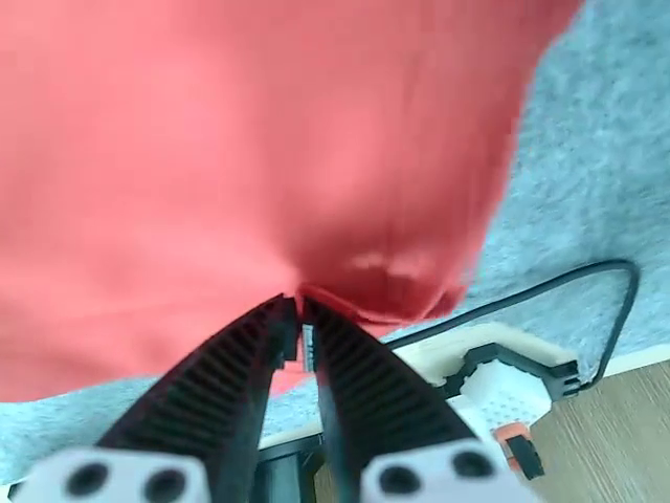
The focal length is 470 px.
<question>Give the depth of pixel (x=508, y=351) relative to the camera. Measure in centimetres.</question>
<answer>23.3</answer>
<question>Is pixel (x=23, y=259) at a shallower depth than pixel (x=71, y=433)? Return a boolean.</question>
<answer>true</answer>
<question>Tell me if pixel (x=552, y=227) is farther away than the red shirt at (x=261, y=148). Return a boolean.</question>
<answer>true</answer>
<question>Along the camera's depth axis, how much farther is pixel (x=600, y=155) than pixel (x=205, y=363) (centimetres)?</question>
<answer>4.7</answer>
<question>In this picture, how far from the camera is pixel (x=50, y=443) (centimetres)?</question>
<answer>24.6</answer>
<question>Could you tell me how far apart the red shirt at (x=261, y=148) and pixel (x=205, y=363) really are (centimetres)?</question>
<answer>5.7</answer>
